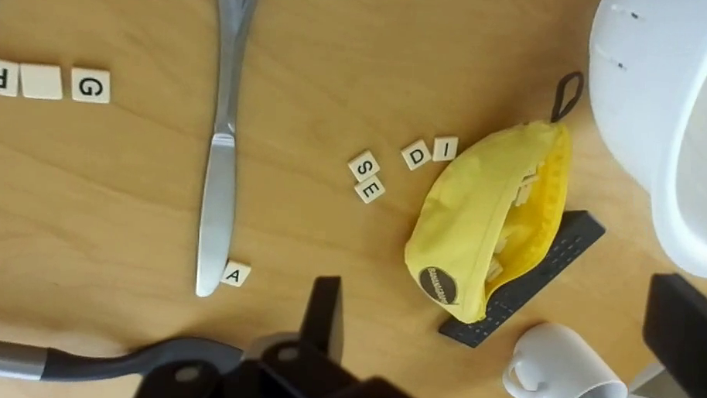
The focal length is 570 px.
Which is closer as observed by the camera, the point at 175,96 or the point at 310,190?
the point at 175,96

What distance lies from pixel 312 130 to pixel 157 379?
0.295m

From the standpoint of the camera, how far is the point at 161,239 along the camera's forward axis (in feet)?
1.318

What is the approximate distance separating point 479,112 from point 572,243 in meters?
0.173

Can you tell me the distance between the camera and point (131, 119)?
35.4 cm

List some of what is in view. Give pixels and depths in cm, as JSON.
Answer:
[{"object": "white mug", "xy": [565, 368], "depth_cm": 53.7}, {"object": "white colander", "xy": [635, 81], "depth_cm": 31.8}, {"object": "yellow pouch", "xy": [473, 206], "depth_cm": 42.3}, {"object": "black remote", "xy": [577, 231], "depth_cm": 50.6}, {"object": "knife", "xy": [225, 128], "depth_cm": 36.8}]

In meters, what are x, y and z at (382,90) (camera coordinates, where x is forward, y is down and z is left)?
(0.393, -0.074, -0.020)

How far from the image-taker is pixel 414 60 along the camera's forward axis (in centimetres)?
38.9

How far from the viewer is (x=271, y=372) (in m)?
0.112

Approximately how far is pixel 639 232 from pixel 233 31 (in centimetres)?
44.3

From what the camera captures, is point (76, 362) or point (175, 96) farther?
point (76, 362)

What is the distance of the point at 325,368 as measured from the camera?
11.3 cm

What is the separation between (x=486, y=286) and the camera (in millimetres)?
481

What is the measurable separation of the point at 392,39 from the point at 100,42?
0.173 m

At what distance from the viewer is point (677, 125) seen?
11.11 inches

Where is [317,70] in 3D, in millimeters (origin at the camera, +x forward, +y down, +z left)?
(372, -83, 23)

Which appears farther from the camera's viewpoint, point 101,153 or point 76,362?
point 76,362

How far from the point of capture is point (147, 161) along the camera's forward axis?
37.0 cm
